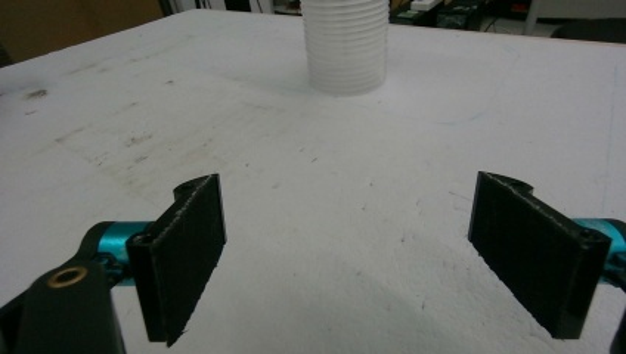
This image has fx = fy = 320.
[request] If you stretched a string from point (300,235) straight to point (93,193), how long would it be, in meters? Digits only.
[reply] 0.143
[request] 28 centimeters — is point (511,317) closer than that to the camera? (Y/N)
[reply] Y.
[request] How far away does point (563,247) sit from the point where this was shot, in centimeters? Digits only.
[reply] 6.6
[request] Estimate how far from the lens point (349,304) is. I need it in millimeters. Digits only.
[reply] 131
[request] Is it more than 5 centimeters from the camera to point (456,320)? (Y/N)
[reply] Y.
